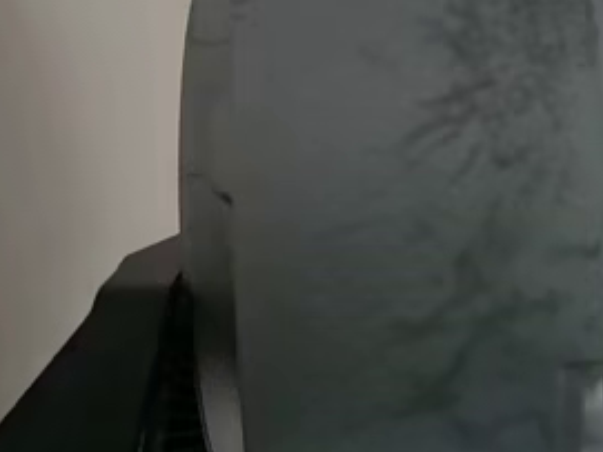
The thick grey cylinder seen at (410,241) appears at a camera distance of 7 centimetres.
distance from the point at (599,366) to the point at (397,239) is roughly 2 centimetres
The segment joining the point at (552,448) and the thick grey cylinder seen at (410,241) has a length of 2 centimetres.
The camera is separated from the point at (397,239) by 7 centimetres.
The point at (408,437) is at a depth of 7 centimetres.
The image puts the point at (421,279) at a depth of 7 centimetres.
